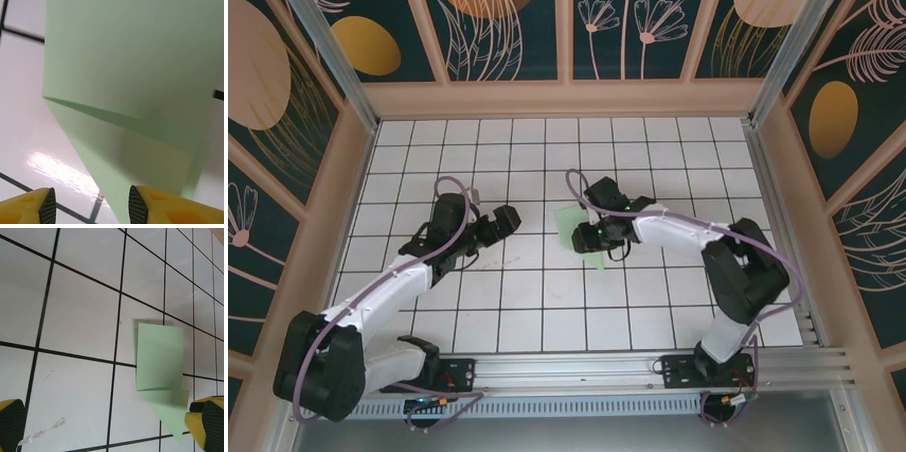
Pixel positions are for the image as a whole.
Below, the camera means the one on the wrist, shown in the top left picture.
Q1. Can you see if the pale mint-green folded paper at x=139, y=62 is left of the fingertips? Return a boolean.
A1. false

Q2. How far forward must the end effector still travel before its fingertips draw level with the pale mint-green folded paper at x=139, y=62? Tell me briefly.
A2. 54 millimeters in the pointing direction.

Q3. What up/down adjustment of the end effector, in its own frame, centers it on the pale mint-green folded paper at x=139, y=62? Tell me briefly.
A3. A correction of 44 millimeters up.

